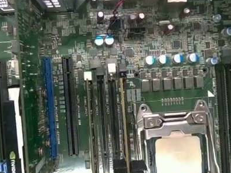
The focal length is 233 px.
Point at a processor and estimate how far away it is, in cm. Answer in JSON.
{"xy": [179, 156], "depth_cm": 21.6}
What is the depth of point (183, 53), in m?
0.223
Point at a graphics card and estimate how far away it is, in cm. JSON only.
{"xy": [16, 160], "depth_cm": 14.6}
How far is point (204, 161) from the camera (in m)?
0.220
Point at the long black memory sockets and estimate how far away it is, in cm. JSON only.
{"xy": [104, 113], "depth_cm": 21.8}
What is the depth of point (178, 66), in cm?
22.3
